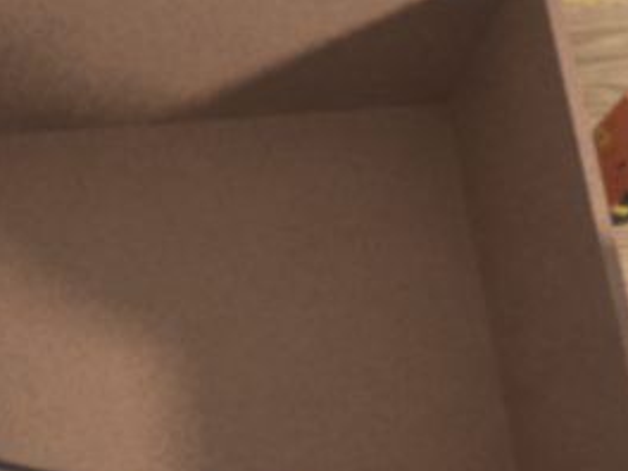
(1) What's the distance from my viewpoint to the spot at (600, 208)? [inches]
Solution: 17.8
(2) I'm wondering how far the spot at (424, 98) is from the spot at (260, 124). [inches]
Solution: 4.6
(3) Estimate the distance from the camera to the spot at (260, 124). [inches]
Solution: 24.8
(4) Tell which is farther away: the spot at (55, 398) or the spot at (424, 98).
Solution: spot at (424, 98)
